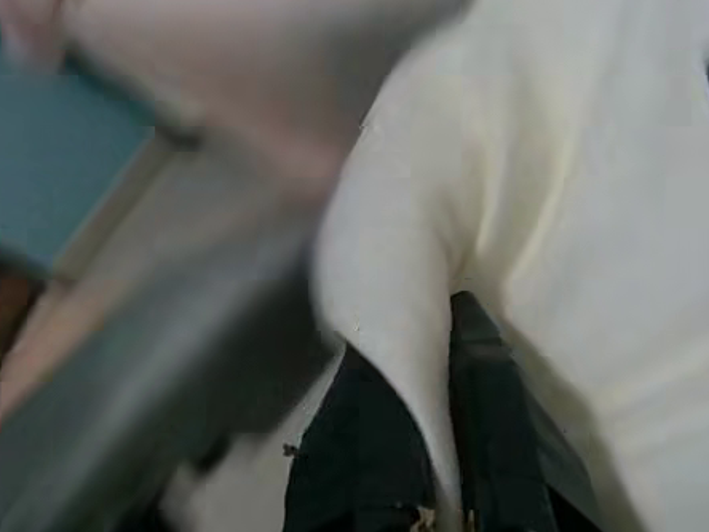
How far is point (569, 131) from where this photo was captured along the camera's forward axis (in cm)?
11.2

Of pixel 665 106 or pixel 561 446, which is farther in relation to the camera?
pixel 665 106

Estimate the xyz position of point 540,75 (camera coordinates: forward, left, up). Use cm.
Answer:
(11.6, -3.3, 3.4)

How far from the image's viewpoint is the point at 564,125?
0.368 ft

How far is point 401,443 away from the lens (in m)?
0.067

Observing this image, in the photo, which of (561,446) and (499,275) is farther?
(499,275)

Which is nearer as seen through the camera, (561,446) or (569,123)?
(561,446)

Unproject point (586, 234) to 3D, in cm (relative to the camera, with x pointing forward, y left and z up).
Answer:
(10.6, -3.8, 0.5)

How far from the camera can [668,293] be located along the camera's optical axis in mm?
97

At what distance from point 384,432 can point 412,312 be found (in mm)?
16

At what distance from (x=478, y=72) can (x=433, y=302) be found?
54mm

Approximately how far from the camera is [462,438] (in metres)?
0.071

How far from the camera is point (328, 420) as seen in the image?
7.0cm

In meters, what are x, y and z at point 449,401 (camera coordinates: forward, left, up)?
(0.074, -0.011, -0.015)

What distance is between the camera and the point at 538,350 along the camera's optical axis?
103 millimetres

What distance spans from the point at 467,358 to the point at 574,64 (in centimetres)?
6.7

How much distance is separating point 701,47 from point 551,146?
0.029 metres

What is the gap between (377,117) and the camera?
114mm

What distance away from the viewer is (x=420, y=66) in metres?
0.119

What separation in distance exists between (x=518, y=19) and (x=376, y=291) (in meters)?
0.069
